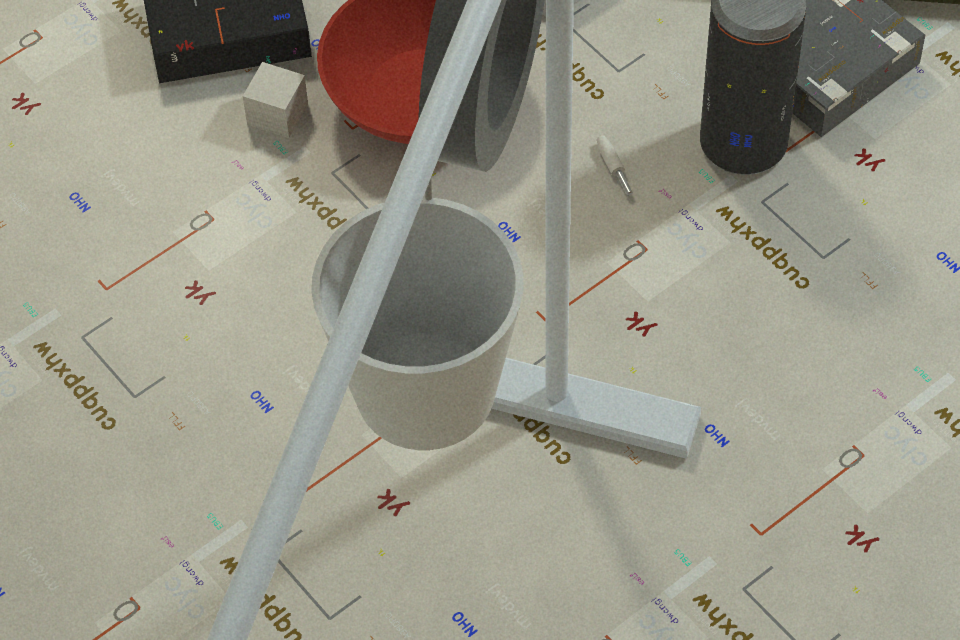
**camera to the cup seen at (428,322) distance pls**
3.4 ft

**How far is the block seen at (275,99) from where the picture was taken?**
5.0 ft

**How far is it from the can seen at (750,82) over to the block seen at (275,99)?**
0.9 ft

